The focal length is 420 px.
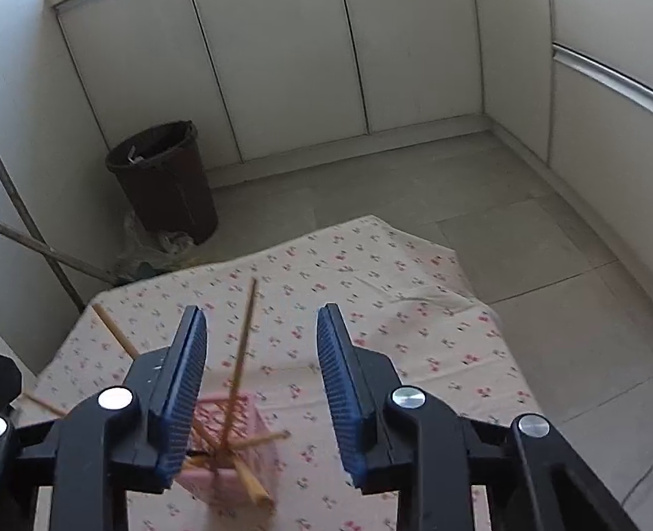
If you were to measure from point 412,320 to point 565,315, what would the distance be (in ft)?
1.524

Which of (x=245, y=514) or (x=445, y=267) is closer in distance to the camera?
(x=245, y=514)

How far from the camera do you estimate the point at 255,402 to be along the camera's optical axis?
0.440 metres

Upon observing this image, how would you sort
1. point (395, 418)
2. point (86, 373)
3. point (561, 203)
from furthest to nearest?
point (561, 203) > point (86, 373) > point (395, 418)

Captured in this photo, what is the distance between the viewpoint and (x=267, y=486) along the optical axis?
33.5 cm

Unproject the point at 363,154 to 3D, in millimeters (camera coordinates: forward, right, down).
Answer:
(1313, 123, -350)

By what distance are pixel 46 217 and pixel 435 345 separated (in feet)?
2.750

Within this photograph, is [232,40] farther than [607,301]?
Yes

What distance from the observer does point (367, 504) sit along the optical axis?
0.338 meters

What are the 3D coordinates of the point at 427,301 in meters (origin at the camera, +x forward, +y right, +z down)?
(0.506, 0.123, 0.045)

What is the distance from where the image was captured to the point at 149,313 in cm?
56.2

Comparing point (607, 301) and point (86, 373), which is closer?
point (86, 373)

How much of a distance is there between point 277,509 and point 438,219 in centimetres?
84.1

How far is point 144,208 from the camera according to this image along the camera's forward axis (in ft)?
3.332

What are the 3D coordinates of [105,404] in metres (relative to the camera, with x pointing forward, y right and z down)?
(0.069, -0.040, 0.027)

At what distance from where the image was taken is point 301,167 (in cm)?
131.2

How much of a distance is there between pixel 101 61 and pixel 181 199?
1.611 ft

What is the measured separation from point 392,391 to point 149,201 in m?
1.040

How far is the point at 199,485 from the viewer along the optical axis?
30.2 cm

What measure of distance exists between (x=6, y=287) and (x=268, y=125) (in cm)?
85.4

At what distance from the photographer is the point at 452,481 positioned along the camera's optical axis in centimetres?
5.6

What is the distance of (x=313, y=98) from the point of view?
116.3 cm

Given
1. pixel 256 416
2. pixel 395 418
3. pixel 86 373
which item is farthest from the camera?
pixel 86 373
